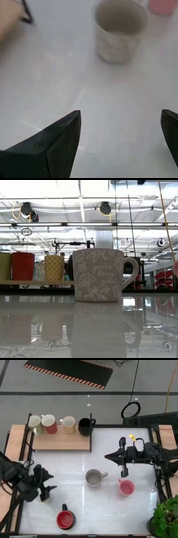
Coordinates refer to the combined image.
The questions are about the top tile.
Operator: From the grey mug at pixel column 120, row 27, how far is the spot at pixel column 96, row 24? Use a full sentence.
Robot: The straight-line distance between the grey mug at pixel column 120, row 27 and the spot at pixel column 96, row 24 is 3.8 inches.
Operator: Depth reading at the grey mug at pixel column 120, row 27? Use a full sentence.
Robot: Along the camera's viewing axis, the grey mug at pixel column 120, row 27 is 13.8 inches out.
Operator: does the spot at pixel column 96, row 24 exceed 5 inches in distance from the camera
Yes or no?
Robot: Yes.
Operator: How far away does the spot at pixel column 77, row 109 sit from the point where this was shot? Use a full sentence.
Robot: The spot at pixel column 77, row 109 is at a depth of 12.0 inches.
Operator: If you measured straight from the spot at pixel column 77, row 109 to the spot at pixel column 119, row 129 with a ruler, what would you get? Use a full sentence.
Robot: distance from the spot at pixel column 77, row 109 to the spot at pixel column 119, row 129 is roughly 3.4 inches
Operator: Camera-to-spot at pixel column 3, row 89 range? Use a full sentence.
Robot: The distance from the camera to the spot at pixel column 3, row 89 is 12.6 inches.
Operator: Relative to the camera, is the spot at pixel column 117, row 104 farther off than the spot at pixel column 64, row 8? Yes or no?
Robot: No.
